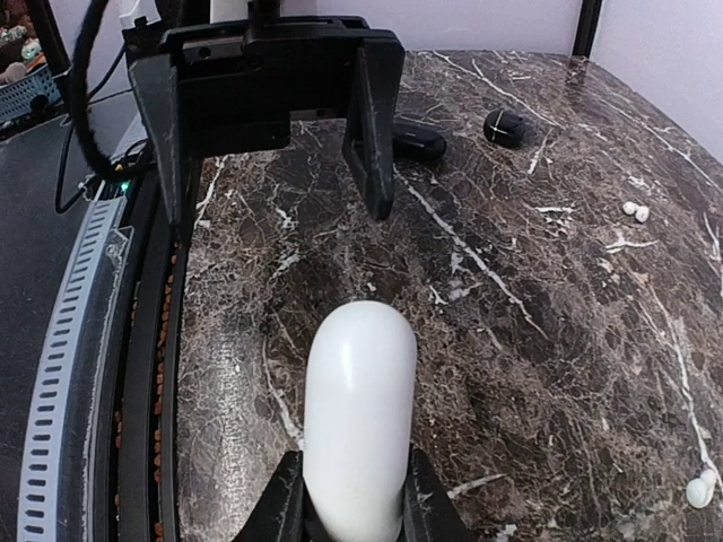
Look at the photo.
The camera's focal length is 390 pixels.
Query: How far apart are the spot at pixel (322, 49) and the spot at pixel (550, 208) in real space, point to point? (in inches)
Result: roughly 10.0 in
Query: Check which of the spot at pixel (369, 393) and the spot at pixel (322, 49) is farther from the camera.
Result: the spot at pixel (322, 49)
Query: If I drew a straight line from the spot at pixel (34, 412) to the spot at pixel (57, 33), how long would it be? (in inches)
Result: roughly 24.4 in
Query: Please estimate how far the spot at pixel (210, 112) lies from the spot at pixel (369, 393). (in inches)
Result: roughly 6.2 in
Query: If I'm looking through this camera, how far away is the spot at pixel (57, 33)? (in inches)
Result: roughly 17.2 in
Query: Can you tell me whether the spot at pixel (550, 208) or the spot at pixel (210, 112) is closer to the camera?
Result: the spot at pixel (210, 112)
